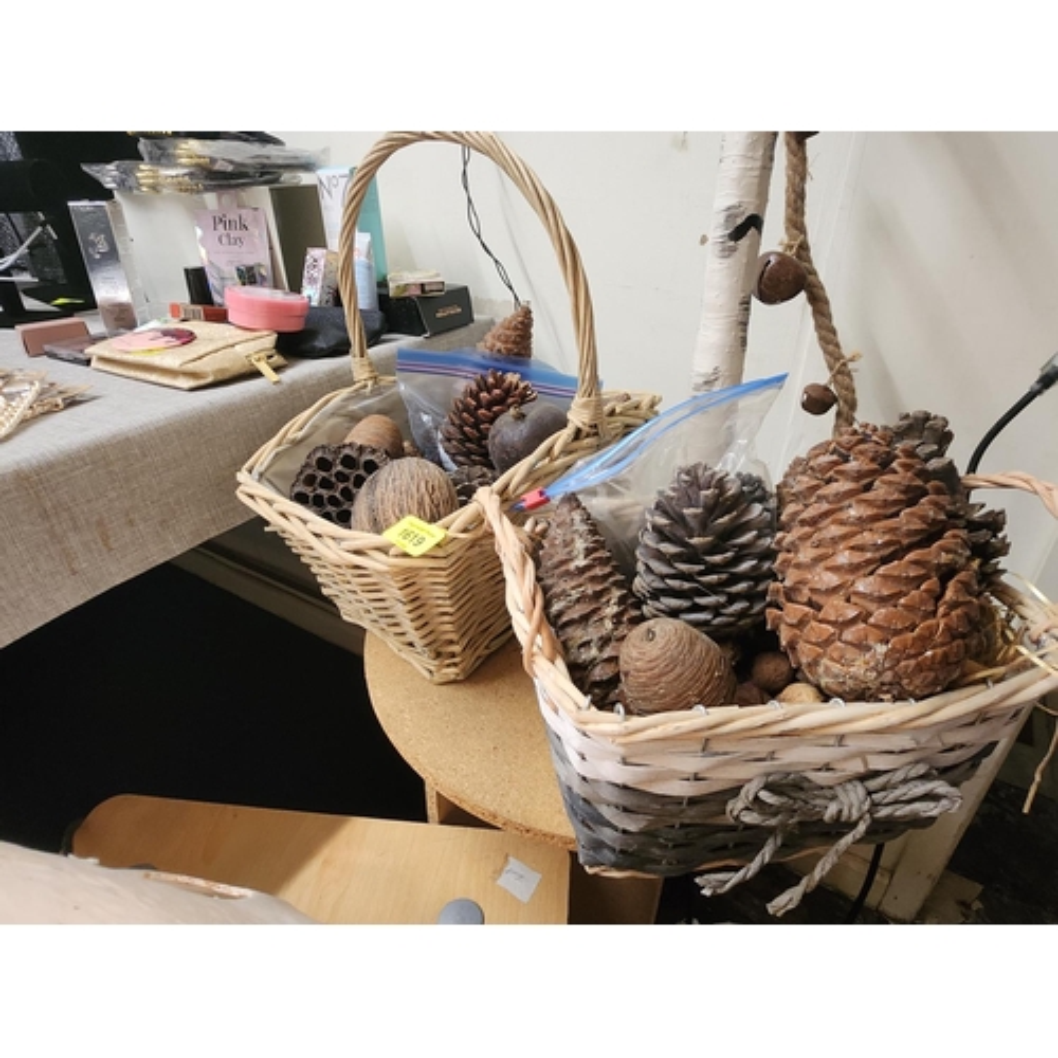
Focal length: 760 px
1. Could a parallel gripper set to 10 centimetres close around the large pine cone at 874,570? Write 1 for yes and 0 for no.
0
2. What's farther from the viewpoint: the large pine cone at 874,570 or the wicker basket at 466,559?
The more distant is the wicker basket.
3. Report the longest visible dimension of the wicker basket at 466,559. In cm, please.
My estimate is 38.7 centimetres.
